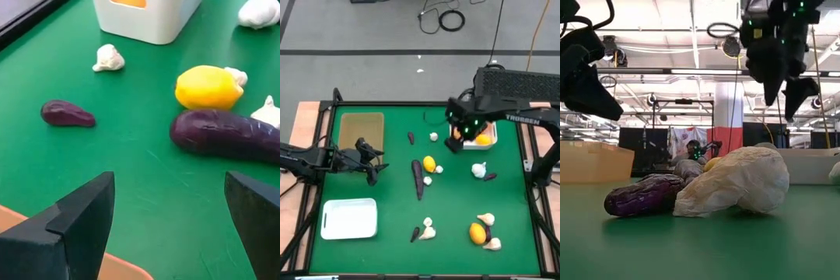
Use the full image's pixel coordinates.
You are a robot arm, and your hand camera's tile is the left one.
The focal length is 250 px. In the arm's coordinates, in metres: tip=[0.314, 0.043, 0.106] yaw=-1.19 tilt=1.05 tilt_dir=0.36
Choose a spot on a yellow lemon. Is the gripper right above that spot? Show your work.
Yellow lemon: at (208, 88)
Spot straight below the gripper: (155, 262)
Gap right in the picture ≈ 0.056 m
Gap up in the picture ≈ 0.156 m
Picture right, in the arm's axes = (cos(yaw), sin(yaw)) = (cos(-1.19), sin(-1.19)) = (0.372, -0.928)
Picture up, in the arm's axes = (-sin(yaw), cos(yaw)) = (0.928, 0.372)
Move = gap right × picture right + gap up × picture up = 0.056 × (0.372, -0.928) + 0.156 × (0.928, 0.372) = (0.166, 0.006) m
New position = tip + move = (0.314, 0.043) + (0.166, 0.006) = (0.480, 0.049) m
Distance to move = √(0.166² + 0.006²) = 0.166 m
Lined up (within 0.02 m)? 0.166 ≥ 0.02, so no
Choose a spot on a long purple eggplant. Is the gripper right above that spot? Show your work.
Long purple eggplant: at (246, 140)
Spot straight below the gripper: (155, 262)
Gap right in the picture ≈ 0.083 m
Gap up in the picture ≈ 0.095 m
Picture right, in the arm's axes = (cos(yaw), sin(yaw)) = (cos(-1.19), sin(-1.19)) = (0.372, -0.928)
Picture up, in the arm's axes = (-sin(yaw), cos(yaw)) = (0.928, 0.372)
Move = gap right × picture right + gap up × picture up = 0.083 × (0.372, -0.928) + 0.095 × (0.928, 0.372) = (0.119, -0.042) m
New position = tip + move = (0.314, 0.043) + (0.119, -0.042) = (0.433, 0.001) m
Distance to move = √(0.119² + (-0.042)²) = 0.126 m
Lined up (within 0.02 m)? 0.126 ≥ 0.02, so no
